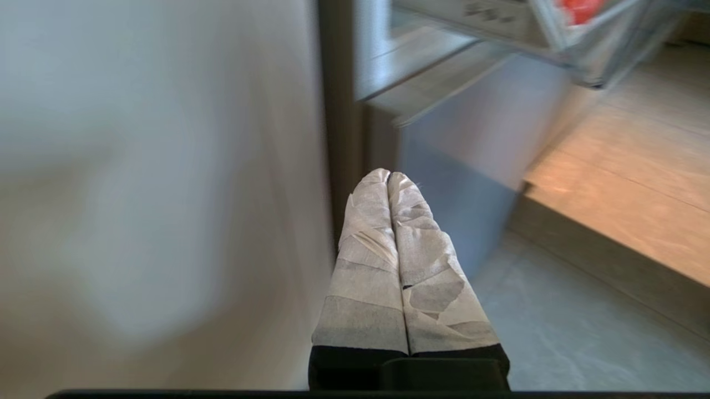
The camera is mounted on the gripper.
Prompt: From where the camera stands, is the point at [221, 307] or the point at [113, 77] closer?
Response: The point at [113, 77]

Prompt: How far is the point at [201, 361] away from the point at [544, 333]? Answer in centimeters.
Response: Around 93.5 cm

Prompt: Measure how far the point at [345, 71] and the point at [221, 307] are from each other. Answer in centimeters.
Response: Around 28.2 cm

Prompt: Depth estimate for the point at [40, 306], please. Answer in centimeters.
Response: Around 24.2 cm

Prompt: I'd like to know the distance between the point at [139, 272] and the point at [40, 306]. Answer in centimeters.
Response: Around 6.2 cm

